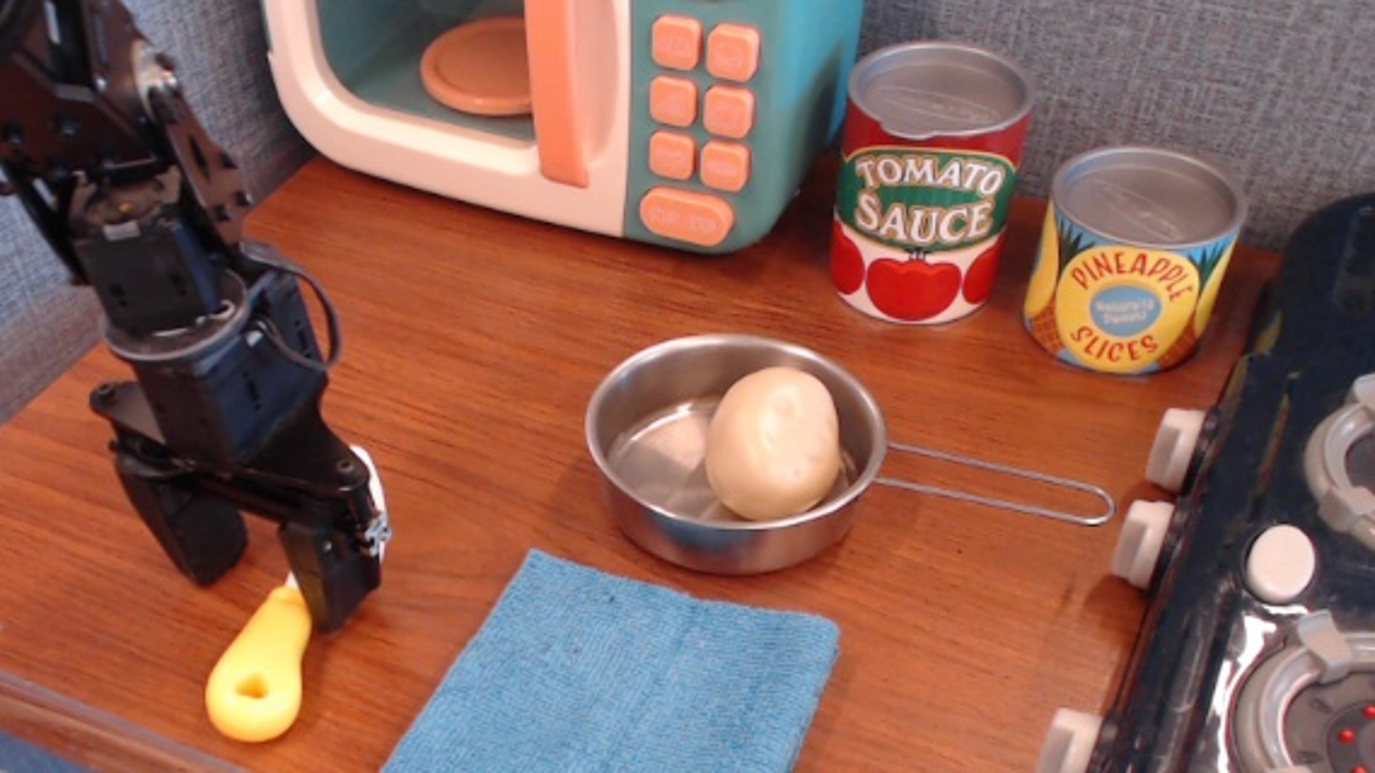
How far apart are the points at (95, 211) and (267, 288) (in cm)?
5.2
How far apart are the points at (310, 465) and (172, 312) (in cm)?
5.7
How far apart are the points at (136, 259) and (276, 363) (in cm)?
5.7
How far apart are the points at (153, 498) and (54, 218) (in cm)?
10.2
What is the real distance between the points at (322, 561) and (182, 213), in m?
0.106
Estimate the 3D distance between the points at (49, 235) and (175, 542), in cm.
12.1
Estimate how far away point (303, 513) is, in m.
0.423
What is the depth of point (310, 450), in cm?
41.9
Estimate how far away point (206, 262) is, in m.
0.387
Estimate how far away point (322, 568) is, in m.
0.427
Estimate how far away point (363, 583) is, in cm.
46.0
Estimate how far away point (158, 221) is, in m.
0.367
